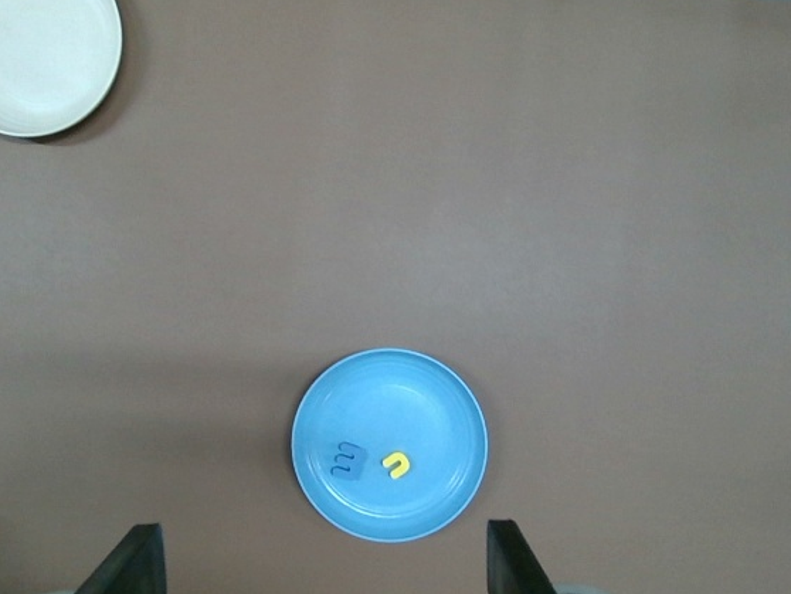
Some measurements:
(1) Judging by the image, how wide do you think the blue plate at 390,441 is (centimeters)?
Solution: Something like 19.6 cm.
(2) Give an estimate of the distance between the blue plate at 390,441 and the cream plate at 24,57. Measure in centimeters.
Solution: Close to 55.3 cm.
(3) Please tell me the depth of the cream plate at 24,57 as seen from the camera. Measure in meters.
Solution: 0.567 m or so.
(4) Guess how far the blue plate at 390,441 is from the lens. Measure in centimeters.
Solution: About 56.8 cm.
